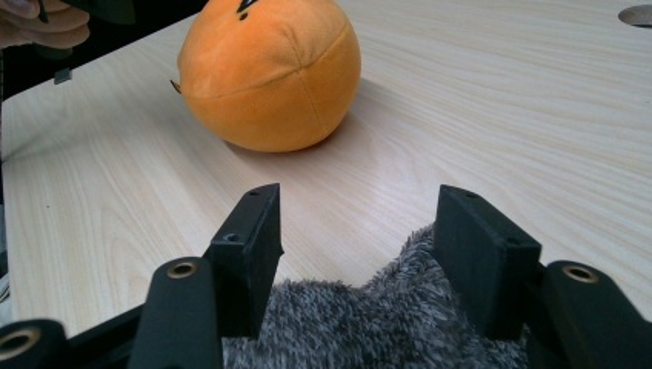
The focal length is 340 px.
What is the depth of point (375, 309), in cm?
13.3
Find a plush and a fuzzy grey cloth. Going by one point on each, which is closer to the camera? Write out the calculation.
Plush: pixel (268, 62), depth ~ 18.9 cm
Fuzzy grey cloth: pixel (389, 323), depth ~ 12.4 cm
Comparison: 12.4 < 18.9
Closer to the camera: fuzzy grey cloth
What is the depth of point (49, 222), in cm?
25.6
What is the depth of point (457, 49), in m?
0.312
